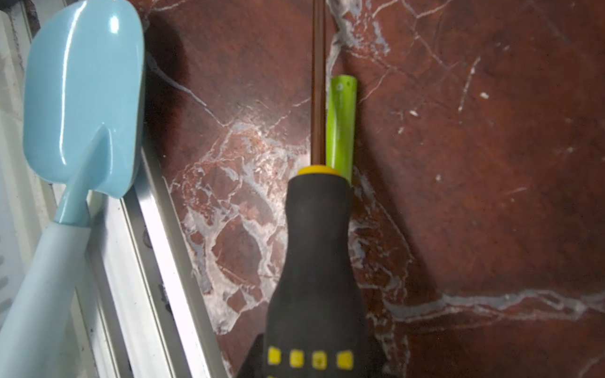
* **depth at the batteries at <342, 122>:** 11.2 cm
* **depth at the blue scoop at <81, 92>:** 15.5 cm
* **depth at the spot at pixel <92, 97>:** 15.4 cm
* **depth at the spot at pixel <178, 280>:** 14.4 cm
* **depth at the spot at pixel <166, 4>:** 15.2 cm
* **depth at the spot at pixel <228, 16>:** 14.0 cm
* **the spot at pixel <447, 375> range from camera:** 10.8 cm
